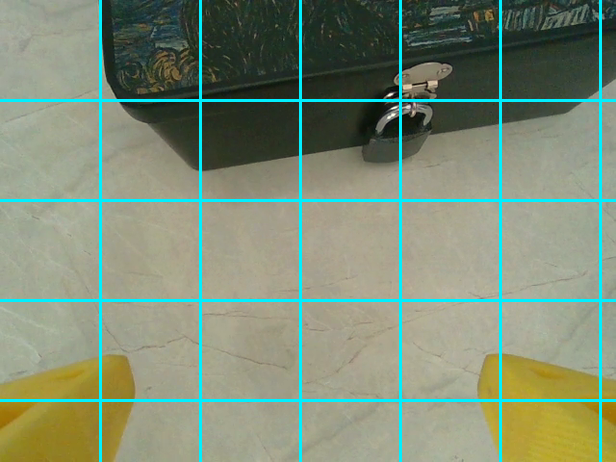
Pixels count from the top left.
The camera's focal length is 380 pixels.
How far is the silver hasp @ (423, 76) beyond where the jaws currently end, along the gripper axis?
0.093m in the pointing direction.

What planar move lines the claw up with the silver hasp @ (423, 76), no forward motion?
Adjust 0.047m right and 0.063m up.

